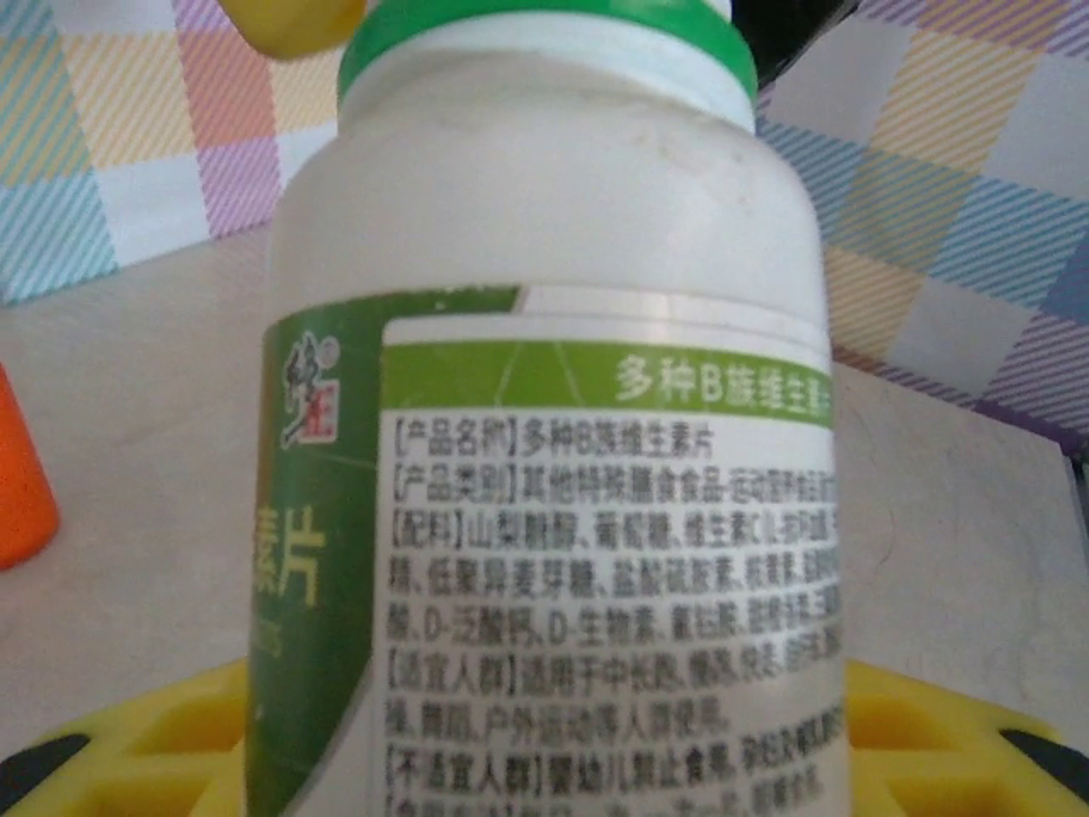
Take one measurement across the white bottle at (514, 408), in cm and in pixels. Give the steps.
Real span ≈ 4.9 cm
Edge pixels: (262, 408), (829, 408)
Span in pixels = 829 − 262 = 567 px
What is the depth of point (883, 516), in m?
0.421
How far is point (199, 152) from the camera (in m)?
0.556
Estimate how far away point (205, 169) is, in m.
0.567
